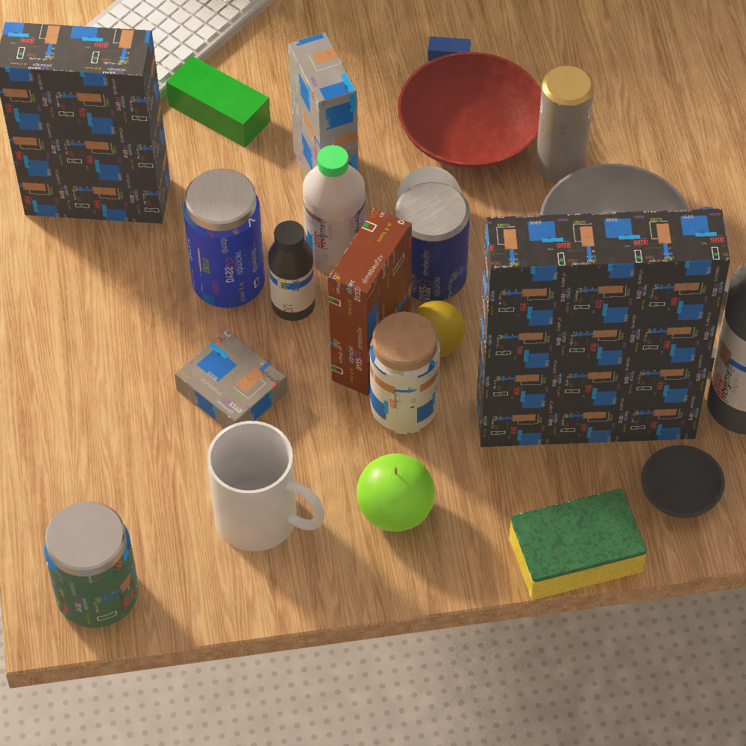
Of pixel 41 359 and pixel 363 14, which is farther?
pixel 363 14

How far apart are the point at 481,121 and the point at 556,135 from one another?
135mm

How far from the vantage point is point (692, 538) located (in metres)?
2.249

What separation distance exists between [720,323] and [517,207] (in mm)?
250

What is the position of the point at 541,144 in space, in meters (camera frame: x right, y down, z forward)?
(0.175, -0.237, 2.457)

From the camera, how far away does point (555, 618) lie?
2.976 metres

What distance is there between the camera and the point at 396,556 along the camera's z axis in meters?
2.241

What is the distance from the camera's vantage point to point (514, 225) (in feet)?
6.873

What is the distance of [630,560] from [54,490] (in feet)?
1.829

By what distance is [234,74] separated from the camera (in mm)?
2583

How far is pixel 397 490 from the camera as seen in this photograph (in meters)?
2.205

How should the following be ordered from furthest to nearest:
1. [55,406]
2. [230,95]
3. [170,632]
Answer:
[230,95] > [55,406] > [170,632]

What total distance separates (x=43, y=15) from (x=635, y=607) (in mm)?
1045

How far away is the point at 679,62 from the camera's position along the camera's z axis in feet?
8.490

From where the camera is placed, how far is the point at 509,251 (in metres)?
2.079

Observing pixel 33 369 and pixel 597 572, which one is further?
pixel 33 369

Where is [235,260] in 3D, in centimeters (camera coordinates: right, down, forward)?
(-13.6, -11.1, 233.6)

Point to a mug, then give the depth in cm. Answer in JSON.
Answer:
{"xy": [255, 468], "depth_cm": 226.6}

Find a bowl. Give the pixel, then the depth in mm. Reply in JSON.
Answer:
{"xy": [682, 481], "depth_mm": 2280}
